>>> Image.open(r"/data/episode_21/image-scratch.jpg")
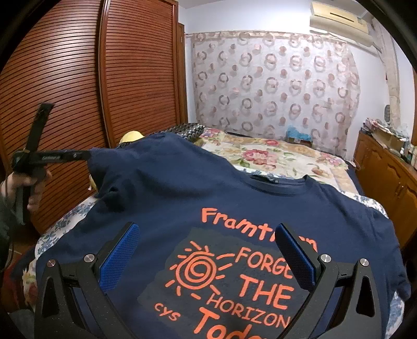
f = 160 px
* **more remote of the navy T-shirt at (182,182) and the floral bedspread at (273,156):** floral bedspread
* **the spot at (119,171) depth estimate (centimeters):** 32.8
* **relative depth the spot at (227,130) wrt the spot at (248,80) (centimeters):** 46.6
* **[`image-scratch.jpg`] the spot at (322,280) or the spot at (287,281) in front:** spot at (322,280)
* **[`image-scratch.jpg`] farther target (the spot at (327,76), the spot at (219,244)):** spot at (327,76)
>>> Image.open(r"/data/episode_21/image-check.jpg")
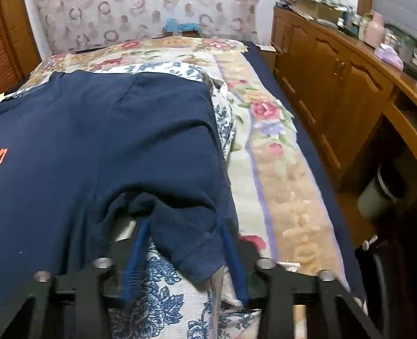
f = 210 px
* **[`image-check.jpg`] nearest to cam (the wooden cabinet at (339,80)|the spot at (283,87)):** wooden cabinet at (339,80)
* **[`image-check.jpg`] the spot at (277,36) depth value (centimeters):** 161.4
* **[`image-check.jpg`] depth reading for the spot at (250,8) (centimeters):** 150.2
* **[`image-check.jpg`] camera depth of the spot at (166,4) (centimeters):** 145.4
